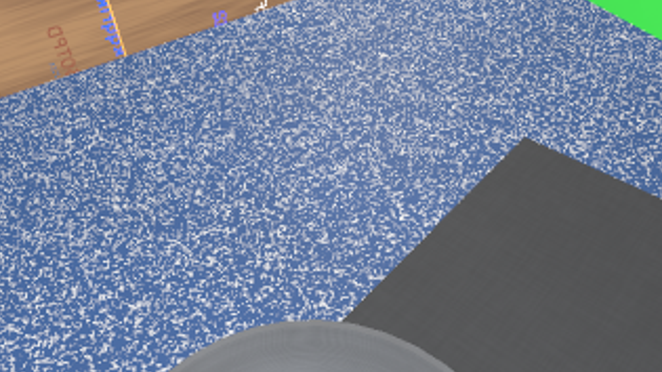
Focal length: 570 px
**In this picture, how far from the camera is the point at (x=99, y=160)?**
364 mm.

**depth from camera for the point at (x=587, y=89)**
404 mm.

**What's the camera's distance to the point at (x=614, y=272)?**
298 mm.

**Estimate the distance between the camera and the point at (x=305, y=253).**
309 mm.

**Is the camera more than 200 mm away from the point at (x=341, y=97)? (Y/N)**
Y.

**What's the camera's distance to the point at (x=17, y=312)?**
284 mm.

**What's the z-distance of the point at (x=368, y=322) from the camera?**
278 mm.

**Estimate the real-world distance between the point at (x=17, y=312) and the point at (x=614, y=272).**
307 mm.

